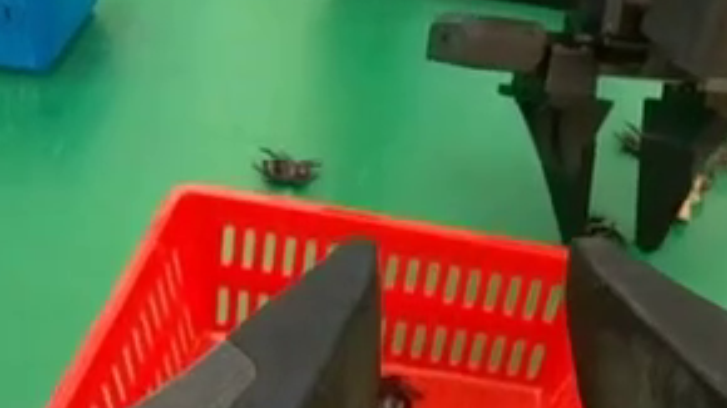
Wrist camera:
> How far does pixel (x=201, y=93) lie from the point of view of this shot? In meters, please.
About 0.436 m.
> How far does pixel (x=492, y=406) lie from the point of view of this shot? In meters, please.
About 0.287 m.
> How far does pixel (x=53, y=186) lie from the point of view of this shot? In meters, please.
About 0.356 m.
> How far does pixel (x=387, y=43) lie from the point of view of this shot? In meters, please.
About 0.519 m.
> How far does pixel (x=452, y=151) lie from the point of view of this shot? In meters, please.
About 0.425 m.
> How far does pixel (x=179, y=151) lie from the point of view of this shot? In meters, please.
About 0.390 m.
> Looking at this photo, what's the depth of pixel (x=602, y=23)? In meters, please.
The depth is 0.334 m.
> How much distance lies between pixel (x=53, y=186) and pixel (x=201, y=93), point to point? In meters, please.
~0.106 m
